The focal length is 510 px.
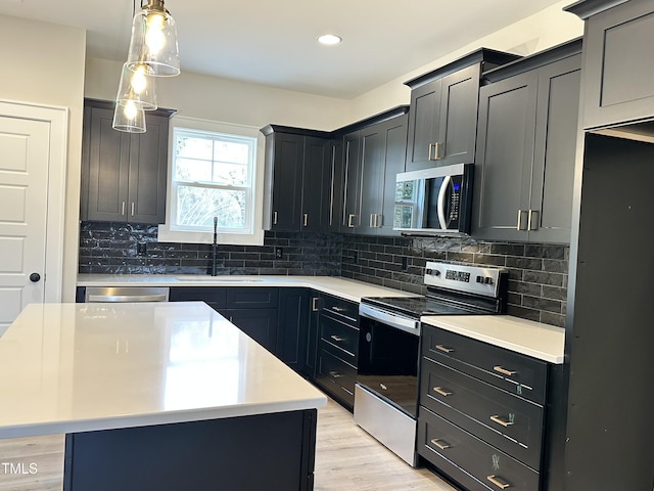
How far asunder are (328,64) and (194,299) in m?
2.20

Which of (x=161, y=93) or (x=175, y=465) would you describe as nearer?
(x=175, y=465)

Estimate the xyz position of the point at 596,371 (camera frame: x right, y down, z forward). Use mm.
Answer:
(1096, 514, 2066)

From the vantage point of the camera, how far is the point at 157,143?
4223mm

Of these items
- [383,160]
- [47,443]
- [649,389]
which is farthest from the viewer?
[383,160]

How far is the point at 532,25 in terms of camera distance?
305cm

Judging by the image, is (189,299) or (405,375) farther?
(189,299)

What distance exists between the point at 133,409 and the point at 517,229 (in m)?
2.08

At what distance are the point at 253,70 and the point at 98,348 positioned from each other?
3210mm

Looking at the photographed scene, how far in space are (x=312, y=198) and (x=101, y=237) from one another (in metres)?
1.89

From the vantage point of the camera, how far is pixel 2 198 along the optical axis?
354cm

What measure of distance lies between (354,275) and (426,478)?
247 centimetres

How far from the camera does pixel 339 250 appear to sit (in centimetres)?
532

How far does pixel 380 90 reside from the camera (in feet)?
15.4

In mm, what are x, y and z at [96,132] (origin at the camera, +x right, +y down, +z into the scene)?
(-1828, -896, 4027)

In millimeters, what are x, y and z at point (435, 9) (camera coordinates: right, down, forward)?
(654, -1414, 3049)

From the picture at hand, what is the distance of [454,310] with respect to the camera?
3.16 meters

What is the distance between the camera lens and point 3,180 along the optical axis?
3.54 metres

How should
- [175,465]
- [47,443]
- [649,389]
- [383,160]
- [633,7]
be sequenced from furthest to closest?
1. [383,160]
2. [47,443]
3. [649,389]
4. [633,7]
5. [175,465]

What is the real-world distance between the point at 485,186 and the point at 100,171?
9.72 ft

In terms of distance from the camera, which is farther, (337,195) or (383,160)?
(337,195)

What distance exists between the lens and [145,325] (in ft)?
7.38

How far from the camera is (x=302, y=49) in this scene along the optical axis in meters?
3.84
